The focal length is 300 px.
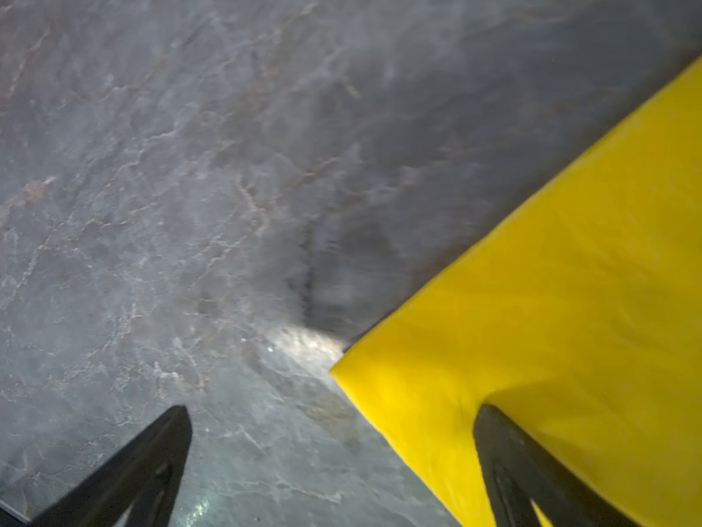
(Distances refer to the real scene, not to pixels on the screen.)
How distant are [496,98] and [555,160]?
0.070 feet

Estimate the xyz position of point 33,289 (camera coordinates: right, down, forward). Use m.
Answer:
(-0.215, 0.016, 0.186)

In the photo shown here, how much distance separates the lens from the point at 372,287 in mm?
103

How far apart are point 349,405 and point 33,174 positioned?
212 mm

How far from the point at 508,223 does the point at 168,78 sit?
13.3cm

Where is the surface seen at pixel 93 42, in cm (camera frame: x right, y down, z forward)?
(-11.4, -9.1, 12.0)

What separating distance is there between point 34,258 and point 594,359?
28.5 centimetres

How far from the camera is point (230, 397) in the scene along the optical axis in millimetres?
141

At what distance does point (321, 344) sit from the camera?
0.116m

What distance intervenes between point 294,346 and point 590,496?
9.2cm

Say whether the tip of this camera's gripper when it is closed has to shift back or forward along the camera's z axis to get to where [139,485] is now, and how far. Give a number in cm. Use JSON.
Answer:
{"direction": "back", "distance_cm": 2.6}

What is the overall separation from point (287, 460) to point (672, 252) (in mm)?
150

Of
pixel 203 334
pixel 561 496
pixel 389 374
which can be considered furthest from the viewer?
pixel 203 334

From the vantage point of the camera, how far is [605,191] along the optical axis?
0.244ft

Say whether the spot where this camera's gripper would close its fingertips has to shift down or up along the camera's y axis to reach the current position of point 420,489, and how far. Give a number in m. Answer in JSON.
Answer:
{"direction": "down", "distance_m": 0.032}

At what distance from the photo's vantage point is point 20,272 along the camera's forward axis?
18.6 cm

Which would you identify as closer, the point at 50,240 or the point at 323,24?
the point at 323,24

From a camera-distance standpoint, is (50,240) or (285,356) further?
(50,240)

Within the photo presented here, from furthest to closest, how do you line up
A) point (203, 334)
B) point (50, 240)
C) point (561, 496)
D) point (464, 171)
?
point (50, 240), point (203, 334), point (464, 171), point (561, 496)

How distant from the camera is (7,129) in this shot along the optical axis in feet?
0.513

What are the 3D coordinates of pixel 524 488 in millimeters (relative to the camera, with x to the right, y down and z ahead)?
(42, 51, 76)

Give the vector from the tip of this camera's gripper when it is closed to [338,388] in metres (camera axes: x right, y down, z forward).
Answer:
(0.002, -0.002, 0.022)

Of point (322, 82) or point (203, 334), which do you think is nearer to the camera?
point (322, 82)

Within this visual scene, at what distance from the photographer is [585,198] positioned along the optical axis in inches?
2.99

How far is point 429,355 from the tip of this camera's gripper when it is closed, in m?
0.038

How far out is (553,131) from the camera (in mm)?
77

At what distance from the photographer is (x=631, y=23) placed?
0.224 ft
